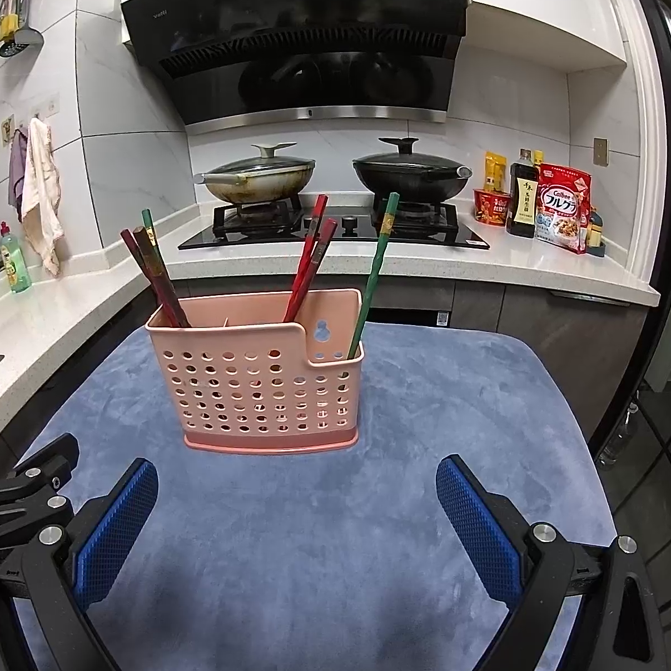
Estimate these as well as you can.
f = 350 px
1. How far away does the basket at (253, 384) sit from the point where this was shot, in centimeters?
29.6 centimeters
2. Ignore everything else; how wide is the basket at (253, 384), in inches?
7.0 inches
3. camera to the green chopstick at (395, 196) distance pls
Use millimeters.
263 millimeters
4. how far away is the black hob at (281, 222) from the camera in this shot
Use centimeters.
88.2 centimeters
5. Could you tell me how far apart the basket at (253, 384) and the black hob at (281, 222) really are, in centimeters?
71.5 centimeters
